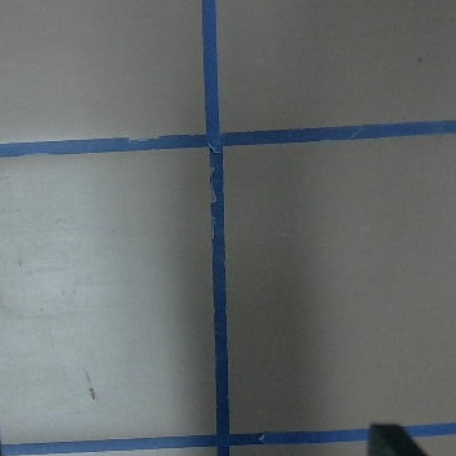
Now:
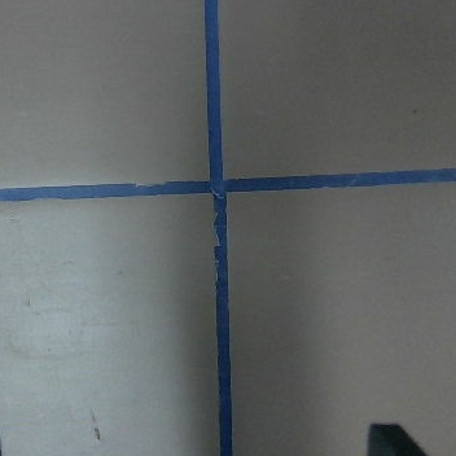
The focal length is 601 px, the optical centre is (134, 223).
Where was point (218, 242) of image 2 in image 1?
[214, 199]
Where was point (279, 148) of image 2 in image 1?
[278, 99]
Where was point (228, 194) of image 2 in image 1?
[225, 148]
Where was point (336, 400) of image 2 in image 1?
[334, 359]
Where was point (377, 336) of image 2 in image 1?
[377, 293]
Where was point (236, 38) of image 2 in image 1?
out of view
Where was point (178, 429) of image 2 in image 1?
[173, 388]
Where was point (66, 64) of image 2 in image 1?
[55, 11]
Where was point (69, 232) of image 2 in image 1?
[60, 189]
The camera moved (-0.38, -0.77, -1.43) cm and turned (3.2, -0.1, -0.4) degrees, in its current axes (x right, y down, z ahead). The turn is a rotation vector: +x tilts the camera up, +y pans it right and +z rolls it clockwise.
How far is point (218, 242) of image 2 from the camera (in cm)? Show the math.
Match in image 1: (214, 199)
Lens distortion: small
With the camera's turn undone = (214, 199) rotated by (-3.2, 0.1, 0.4) degrees = (215, 233)
Shift in y = 233 - 242 = -9 px, too small to triangulate
Depth ~ 46.8 cm
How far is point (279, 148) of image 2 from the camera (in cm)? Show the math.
Match in image 1: (278, 99)
Lens distortion: small
With the camera's turn undone = (278, 99) rotated by (-3.2, 0.1, 0.4) degrees = (278, 135)
Shift in y = 135 - 148 = -13 px
Pixels from centre = 135 - 223 = -88 px
Depth = (focal length * move down - pixels from centre * move ahead) / shift = (601 * (-0.77) - (-88) * (-1.43)) / (-13) = (-462.77 - 125.84) / (-13) = -588.61 / (-13) = 45.3 cm
